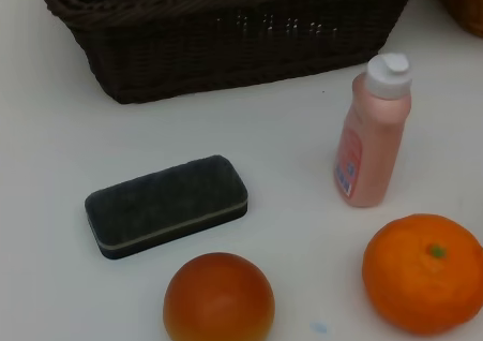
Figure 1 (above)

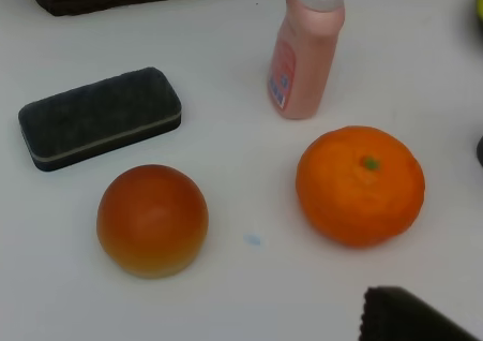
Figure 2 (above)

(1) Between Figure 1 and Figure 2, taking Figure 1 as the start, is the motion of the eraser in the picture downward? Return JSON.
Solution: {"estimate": "no"}
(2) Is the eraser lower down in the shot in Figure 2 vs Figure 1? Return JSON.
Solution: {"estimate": "no"}
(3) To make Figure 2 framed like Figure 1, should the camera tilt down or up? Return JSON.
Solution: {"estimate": "up"}
